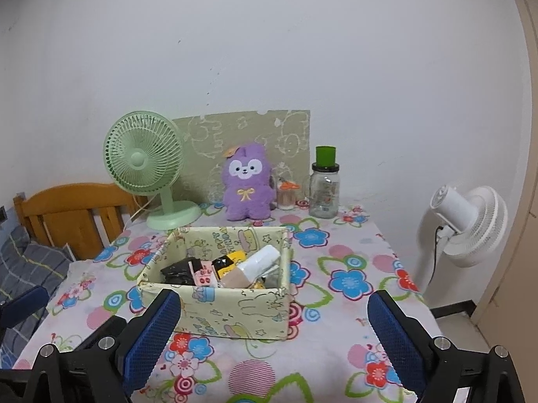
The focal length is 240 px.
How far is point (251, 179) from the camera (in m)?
0.623
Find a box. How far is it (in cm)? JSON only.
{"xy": [256, 314], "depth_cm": 27.2}
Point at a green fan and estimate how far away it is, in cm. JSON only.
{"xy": [143, 157], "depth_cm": 47.9}
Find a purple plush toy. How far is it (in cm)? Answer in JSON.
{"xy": [248, 196], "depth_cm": 61.8}
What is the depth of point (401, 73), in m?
0.563
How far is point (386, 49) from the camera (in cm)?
53.0
